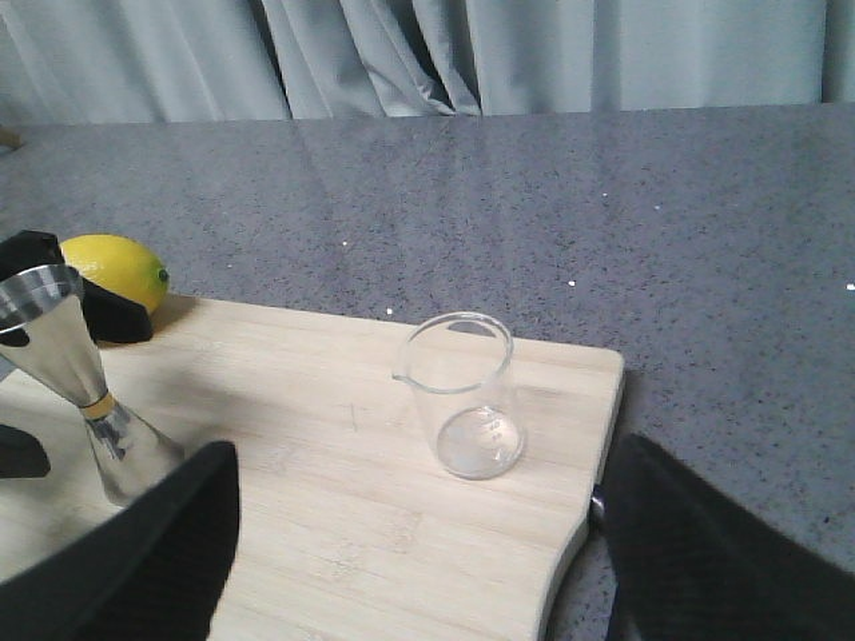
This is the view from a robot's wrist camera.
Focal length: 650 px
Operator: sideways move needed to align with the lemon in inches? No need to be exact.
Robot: Left: 8 inches.
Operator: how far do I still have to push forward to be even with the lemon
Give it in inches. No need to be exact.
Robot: 12 inches.
